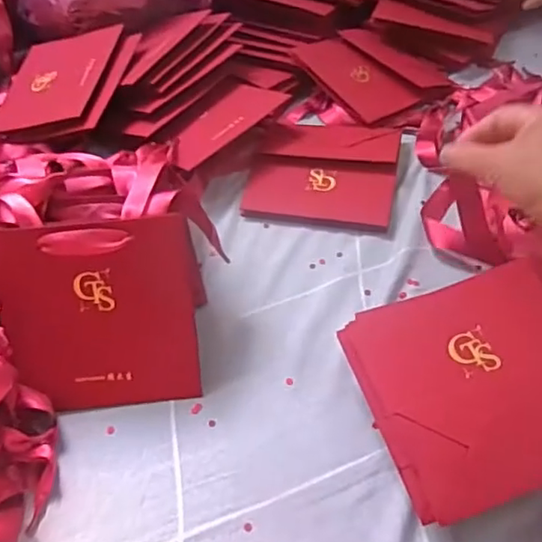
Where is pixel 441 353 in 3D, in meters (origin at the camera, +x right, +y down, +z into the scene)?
(0.113, 0.055, 0.392)

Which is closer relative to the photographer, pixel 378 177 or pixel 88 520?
pixel 88 520

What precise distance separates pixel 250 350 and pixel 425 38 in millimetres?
463

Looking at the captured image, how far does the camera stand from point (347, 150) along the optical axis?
604 millimetres

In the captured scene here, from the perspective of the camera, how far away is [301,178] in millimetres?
589

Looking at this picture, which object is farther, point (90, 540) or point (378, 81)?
point (378, 81)

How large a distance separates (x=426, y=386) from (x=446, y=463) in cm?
4.9

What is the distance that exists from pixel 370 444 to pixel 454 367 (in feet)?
0.267

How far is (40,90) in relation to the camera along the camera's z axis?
662 mm

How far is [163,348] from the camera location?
0.436 meters

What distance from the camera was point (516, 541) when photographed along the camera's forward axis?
36.9cm

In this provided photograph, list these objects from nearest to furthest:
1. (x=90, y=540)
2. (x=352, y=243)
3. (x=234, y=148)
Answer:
(x=90, y=540) → (x=352, y=243) → (x=234, y=148)

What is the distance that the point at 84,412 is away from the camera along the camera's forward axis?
44.0 cm

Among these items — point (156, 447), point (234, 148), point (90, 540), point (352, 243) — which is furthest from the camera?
point (234, 148)

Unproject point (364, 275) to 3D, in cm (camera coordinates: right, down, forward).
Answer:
(8.1, 0.4, 51.3)

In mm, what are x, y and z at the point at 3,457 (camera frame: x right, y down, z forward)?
(-183, 128, 400)

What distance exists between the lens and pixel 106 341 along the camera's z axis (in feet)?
1.433

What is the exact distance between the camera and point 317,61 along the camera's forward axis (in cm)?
68.7

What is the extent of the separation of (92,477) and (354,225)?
1.018 feet

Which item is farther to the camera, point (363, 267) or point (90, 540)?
point (363, 267)

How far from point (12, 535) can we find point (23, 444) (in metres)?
0.059

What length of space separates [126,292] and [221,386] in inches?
4.05

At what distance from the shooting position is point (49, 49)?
70.7cm
